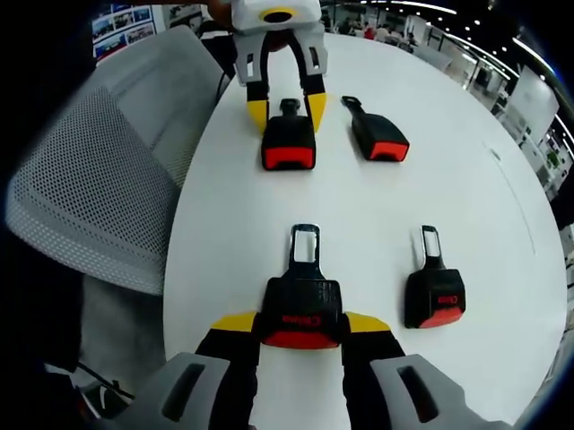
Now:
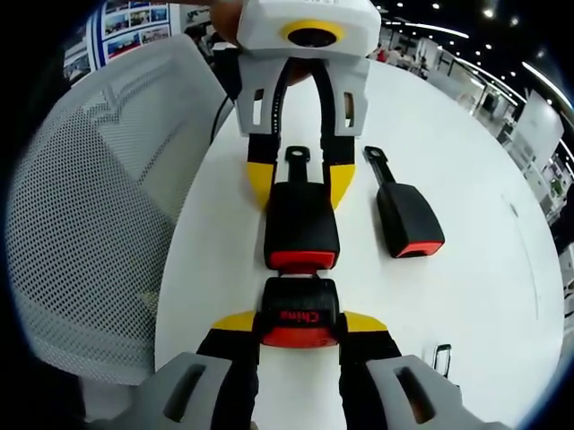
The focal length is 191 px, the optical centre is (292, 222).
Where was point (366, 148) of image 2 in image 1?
[343, 97]
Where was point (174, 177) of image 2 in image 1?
[187, 130]
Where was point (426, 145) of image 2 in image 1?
[401, 97]
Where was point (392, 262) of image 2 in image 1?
[366, 164]
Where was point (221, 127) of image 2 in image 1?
[223, 93]
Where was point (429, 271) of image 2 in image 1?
[401, 174]
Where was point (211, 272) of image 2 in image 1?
[221, 180]
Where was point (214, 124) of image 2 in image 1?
[217, 95]
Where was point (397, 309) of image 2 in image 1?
[378, 198]
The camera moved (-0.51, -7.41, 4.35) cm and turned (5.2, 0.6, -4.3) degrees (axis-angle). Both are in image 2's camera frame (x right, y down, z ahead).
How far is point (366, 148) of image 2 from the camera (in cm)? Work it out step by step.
Same point in image 1: (343, 97)
Lens distortion: too large to triangulate
Depth by eye: about 23.0 cm
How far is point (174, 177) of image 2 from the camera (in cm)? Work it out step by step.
Same point in image 1: (187, 130)
Lens distortion: too large to triangulate
Depth by eye: about 20.1 cm
